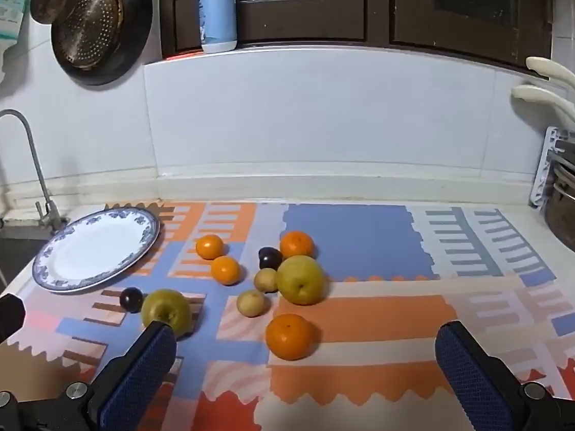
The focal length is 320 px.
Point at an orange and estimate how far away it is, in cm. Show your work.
Pixel: (288, 335)
Opposite edges: (265, 336), (315, 336)
Apparent size = 315 − 265 = 50 px
Physical size ≈ 4.2 cm
Distance = focal length × physical size ÷ apparent size = 320 × 4.2 ÷ 50 = 26.9 cm
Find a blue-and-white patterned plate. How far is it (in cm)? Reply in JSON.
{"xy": [103, 243], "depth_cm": 40.7}
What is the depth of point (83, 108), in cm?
45.0
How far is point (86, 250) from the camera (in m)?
0.390
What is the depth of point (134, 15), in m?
0.346
